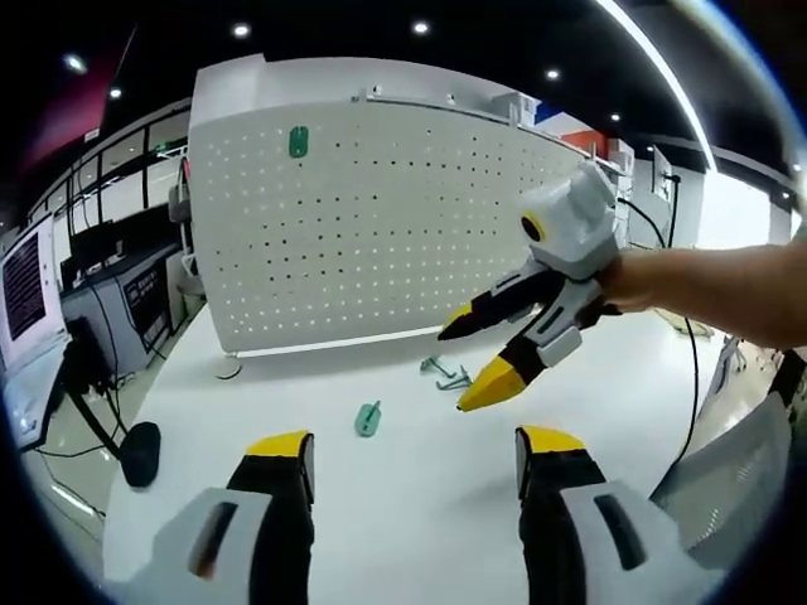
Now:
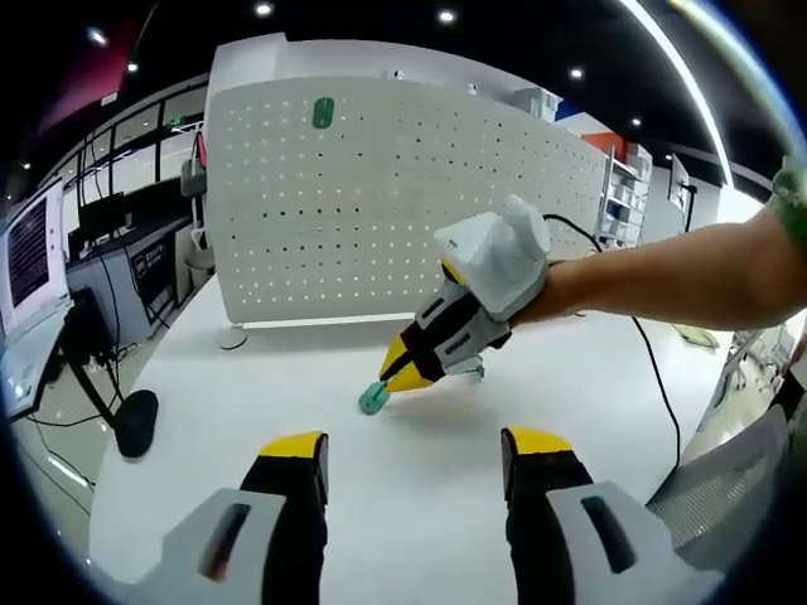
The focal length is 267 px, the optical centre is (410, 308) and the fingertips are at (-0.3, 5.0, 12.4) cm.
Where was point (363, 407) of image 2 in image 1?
[361, 430]
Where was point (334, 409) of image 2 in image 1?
[332, 432]
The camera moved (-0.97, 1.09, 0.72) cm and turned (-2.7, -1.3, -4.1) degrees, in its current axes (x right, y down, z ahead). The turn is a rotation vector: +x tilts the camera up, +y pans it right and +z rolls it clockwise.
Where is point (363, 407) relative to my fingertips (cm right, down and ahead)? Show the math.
Match in image 1: (361, 430)
Lens distortion: small
With the camera's turn undone = (361, 430) rotated by (2.7, 1.3, 4.1) degrees = (360, 411)
Parallax in y = 411 − 407 = 4 px, too small to triangulate
Depth by eye ≈ 26.8 cm
Right of the camera ≈ -5.0 cm
Down from the camera ≈ 10.5 cm
Offset = (right, down, depth) − fingertips = (-5.0, 10.5, 26.8) − (-0.3, 5.0, 12.4) = (-4.7, 5.5, 14.4) cm
Between the fingers? no
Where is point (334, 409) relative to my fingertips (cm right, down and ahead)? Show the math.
Match in image 1: (332, 432)
Lens distortion: too large to triangulate
Depth by eye ≈ 26.9 cm
Right of the camera ≈ -8.3 cm
Down from the camera ≈ 10.9 cm
Offset = (right, down, depth) − fingertips = (-8.3, 10.9, 26.9) − (-0.3, 5.0, 12.4) = (-8.0, 5.9, 14.5) cm
Between the fingers? no
